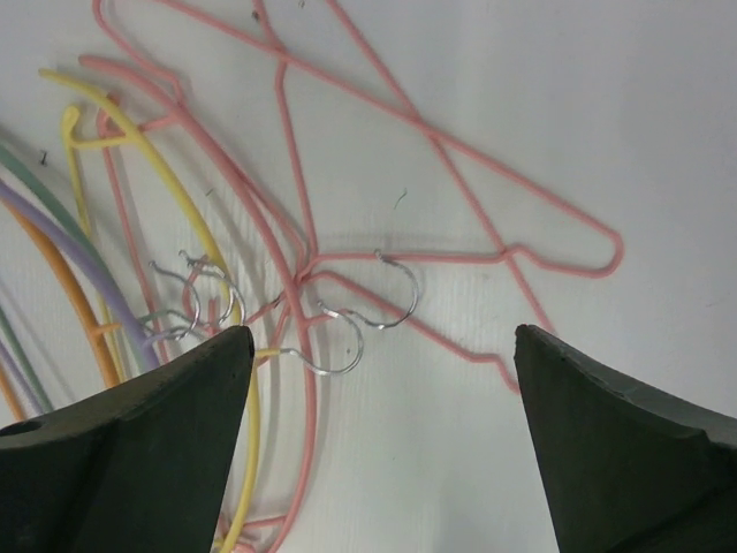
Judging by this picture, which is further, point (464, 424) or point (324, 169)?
point (464, 424)

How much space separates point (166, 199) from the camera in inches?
14.35

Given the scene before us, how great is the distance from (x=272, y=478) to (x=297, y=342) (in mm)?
116

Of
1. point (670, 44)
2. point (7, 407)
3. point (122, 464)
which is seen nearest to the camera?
point (122, 464)

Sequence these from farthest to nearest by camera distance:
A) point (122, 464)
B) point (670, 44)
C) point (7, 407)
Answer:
point (7, 407) > point (670, 44) > point (122, 464)

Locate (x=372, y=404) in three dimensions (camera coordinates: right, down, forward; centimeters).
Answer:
(0.4, 9.8, 38.2)

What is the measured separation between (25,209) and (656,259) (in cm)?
43.5

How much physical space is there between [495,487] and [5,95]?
0.464 m

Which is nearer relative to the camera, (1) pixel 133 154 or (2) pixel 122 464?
(2) pixel 122 464

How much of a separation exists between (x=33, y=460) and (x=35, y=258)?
383 millimetres

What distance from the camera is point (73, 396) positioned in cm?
39.7

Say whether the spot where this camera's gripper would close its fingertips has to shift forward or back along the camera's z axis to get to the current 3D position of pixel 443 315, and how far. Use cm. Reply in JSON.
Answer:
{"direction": "forward", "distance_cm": 21.6}

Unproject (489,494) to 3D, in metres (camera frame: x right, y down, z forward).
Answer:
(0.097, 0.173, 0.389)

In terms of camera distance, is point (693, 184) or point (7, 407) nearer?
point (693, 184)

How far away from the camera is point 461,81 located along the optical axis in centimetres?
33.7

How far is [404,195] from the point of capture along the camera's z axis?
353mm

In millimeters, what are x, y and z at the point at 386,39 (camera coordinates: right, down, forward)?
(12, -160, 335)

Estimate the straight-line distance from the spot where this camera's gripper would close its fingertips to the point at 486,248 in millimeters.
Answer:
225

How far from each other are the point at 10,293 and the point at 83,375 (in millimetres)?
81

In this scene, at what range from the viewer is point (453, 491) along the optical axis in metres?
0.391

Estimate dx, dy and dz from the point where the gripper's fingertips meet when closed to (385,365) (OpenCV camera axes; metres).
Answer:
(0.009, 0.050, 0.226)

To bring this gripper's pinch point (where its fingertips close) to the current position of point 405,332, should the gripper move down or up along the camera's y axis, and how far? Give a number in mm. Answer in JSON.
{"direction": "down", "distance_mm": 24}

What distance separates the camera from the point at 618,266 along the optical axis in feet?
1.152

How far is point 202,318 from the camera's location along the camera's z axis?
37.9 cm

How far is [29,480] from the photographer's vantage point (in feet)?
0.194

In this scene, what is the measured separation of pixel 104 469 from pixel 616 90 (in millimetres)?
364

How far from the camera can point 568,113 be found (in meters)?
0.335
